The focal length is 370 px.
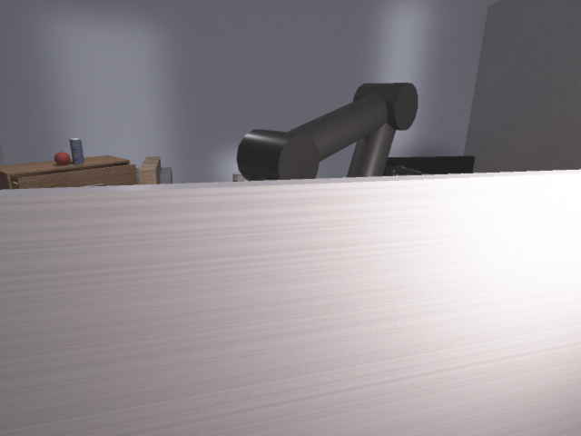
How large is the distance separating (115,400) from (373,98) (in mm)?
740

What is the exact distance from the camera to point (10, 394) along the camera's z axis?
29.7cm

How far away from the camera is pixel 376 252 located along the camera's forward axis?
13.88 inches

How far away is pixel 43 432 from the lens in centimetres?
31.5

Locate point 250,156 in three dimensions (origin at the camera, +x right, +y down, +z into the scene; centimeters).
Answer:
(-7.4, -11.2, 66.9)

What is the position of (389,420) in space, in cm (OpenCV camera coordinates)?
(11.6, 23.7, 42.9)

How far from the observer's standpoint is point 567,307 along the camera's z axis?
17.95 inches

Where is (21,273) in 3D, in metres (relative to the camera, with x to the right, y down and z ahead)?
(-0.200, 0.041, 0.272)

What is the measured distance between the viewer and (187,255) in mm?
302

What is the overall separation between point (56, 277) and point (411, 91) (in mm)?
803

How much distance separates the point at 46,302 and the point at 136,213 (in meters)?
0.098

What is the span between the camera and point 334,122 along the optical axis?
736 mm

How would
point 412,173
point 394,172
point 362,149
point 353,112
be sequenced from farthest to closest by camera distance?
point 394,172, point 412,173, point 362,149, point 353,112

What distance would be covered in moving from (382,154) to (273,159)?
339 millimetres

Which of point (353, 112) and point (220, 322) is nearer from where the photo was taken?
point (220, 322)

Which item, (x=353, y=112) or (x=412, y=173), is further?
(x=412, y=173)

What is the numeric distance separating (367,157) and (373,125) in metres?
0.077

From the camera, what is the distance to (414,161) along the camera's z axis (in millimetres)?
2101

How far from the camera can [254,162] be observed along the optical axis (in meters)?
0.660

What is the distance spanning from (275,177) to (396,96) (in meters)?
0.370

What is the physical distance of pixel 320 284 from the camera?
13.63 inches

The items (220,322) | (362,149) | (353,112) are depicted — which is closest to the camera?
(220,322)

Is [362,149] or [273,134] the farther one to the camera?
[362,149]
